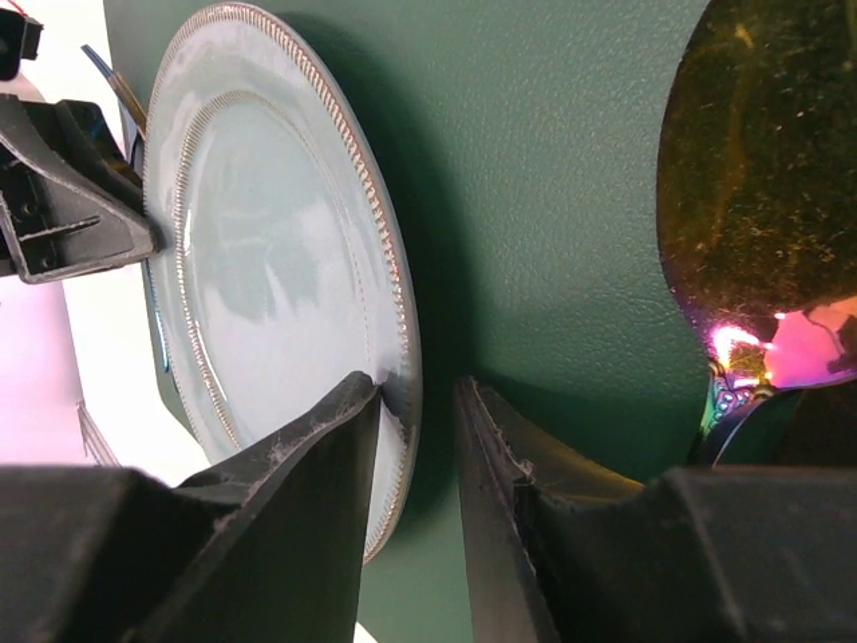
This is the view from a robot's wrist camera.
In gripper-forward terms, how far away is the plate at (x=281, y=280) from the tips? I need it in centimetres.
6.5 centimetres or so.
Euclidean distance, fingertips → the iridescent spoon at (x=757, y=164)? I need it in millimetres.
Something like 97 millimetres.
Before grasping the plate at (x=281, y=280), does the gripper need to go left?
Yes.
